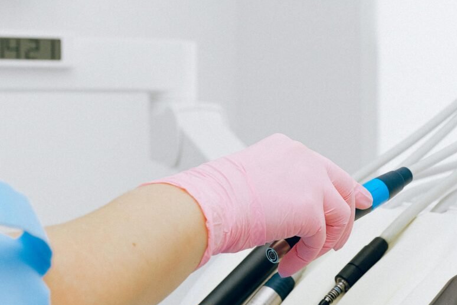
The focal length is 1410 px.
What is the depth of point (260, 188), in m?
0.807
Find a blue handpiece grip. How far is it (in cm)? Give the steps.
Location: (385, 188)
Opposite edges: (355, 216), (409, 168)
Size in pixels = √((409 − 355)² + (216 − 168)²) = 72 px
Real size ≈ 4.4 cm
Depth = focal length × real size ÷ size in pixels = 1410 × 4.4 ÷ 72 = 86.2 cm
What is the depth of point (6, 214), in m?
0.647
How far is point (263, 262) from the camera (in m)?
0.851
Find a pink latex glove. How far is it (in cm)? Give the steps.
Location: (274, 200)
Opposite edges: (155, 180), (369, 205)
Size in pixels = √((369 − 155)² + (205 − 180)²) = 215 px
Real size ≈ 12.4 cm
Depth = focal length × real size ÷ size in pixels = 1410 × 12.4 ÷ 215 = 81.3 cm
